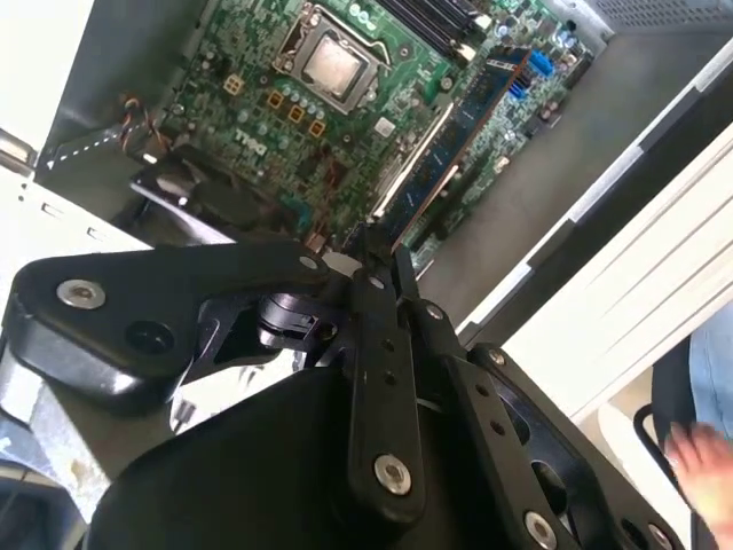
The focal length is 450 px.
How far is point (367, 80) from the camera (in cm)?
33.8
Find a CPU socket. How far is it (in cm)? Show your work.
Position in the image: (322, 52)
Opposite edges: (288, 33), (376, 87)
Size in the image = √((376 − 288)² + (87 − 33)²) = 103 px
Actual size ≈ 7.3 cm
Distance from the camera = focal length × actual size / size in the image = 450 × 7.3 / 103 = 31.9 cm
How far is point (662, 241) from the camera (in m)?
0.418
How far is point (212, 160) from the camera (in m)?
0.315
